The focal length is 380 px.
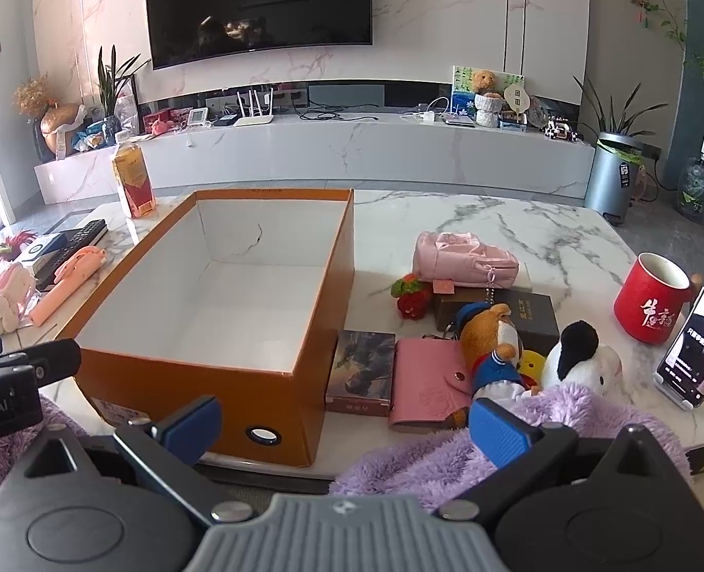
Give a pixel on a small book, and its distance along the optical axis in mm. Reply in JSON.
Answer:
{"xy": [364, 371], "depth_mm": 340}

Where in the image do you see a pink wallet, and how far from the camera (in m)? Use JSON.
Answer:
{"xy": [426, 384], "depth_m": 0.332}

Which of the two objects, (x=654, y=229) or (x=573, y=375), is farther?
(x=654, y=229)

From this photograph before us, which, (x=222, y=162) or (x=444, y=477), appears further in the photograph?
(x=222, y=162)

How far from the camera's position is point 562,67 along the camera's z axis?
1.621 meters

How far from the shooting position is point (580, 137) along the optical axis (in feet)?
5.649

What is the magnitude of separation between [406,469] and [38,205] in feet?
9.737

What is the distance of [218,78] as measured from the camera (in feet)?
5.944

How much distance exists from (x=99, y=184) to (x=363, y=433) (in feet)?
7.788

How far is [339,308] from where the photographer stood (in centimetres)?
37.6

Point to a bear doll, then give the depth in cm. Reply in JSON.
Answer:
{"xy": [495, 353], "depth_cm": 29.1}

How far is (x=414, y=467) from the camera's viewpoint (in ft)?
0.688

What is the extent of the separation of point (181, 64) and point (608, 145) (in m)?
2.212

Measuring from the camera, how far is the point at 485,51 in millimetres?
1641

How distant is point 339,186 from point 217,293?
1.459m

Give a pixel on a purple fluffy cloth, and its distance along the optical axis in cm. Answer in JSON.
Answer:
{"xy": [457, 456], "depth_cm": 20.2}

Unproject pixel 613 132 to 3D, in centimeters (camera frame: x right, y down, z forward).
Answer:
(128.5, -77.8, 147.3)

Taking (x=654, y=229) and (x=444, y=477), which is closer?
(x=444, y=477)

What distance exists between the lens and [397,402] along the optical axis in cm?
31.8

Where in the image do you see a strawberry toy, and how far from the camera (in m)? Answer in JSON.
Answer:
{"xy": [413, 299], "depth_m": 0.411}

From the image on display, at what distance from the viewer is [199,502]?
56mm

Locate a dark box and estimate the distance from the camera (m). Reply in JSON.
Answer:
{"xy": [534, 314], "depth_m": 0.385}

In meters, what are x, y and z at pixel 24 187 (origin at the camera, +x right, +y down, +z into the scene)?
(-2.270, -0.729, 1.900)
